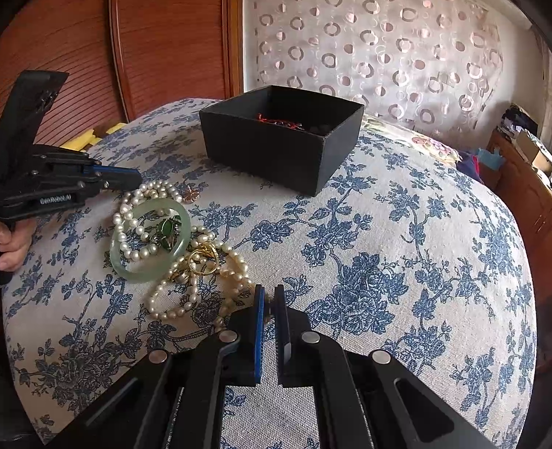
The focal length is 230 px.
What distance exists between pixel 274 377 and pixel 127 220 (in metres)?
0.159

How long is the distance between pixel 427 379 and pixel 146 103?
116.4cm

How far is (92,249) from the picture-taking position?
14.6 cm

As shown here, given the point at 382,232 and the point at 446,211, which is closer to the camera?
the point at 382,232

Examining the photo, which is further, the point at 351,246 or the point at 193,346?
the point at 351,246

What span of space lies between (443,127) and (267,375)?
221.0 centimetres

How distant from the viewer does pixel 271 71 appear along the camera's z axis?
1874 mm

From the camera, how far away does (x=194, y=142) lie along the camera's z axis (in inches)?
10.30

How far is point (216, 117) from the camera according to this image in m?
0.182

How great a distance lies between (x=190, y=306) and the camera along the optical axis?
120 millimetres

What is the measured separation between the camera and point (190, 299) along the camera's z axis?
0.122 m

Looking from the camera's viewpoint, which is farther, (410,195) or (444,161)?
(444,161)

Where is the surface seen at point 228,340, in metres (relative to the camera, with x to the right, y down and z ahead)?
(-0.018, 0.043, 0.074)

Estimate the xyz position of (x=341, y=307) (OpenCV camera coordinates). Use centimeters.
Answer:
(3.9, 4.9, 12.3)

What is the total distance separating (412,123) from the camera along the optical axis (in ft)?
5.233

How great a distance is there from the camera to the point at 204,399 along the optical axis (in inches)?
1.83

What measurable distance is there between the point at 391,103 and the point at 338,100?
189.7cm

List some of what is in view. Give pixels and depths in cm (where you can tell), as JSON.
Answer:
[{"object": "pale green bangle", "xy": [151, 244]}, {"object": "gold ring", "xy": [202, 259]}, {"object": "reddish wooden panel", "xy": [170, 45]}, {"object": "open black box", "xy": [282, 136], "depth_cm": 16.1}]
